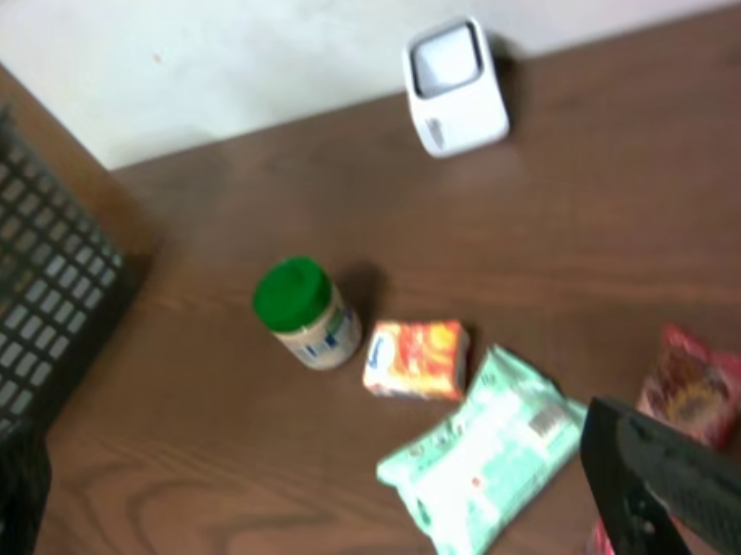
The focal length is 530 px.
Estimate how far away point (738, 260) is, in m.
0.345
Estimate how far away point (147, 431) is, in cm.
53.4
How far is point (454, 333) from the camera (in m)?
0.385
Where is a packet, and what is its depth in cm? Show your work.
Pixel: (469, 472)
Opposite edges: (417, 522), (551, 384)
Apparent span = √((551 - 417)² + (522 - 384)²) = 192 px
Physical span ≈ 12.3 cm
Depth = focal length × physical span / apparent span = 530 × 12.3 / 192 = 34.0 cm
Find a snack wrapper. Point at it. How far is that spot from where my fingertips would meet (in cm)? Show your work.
Where the fingertips would meet: pixel (302, 453), depth ≈ 9.5 cm
Snack wrapper: pixel (415, 353), depth ≈ 39.4 cm
Forward = object depth - fingertip depth = 39.4 - 9.5 = 29.9 cm
Right of the fingertips ≈ 8.3 cm
Down from the fingertips ≈ 3.6 cm
Total distance = √(forward² + right² + down²) = √(29.9² + 8.3² + 3.6²) = 31.2 cm
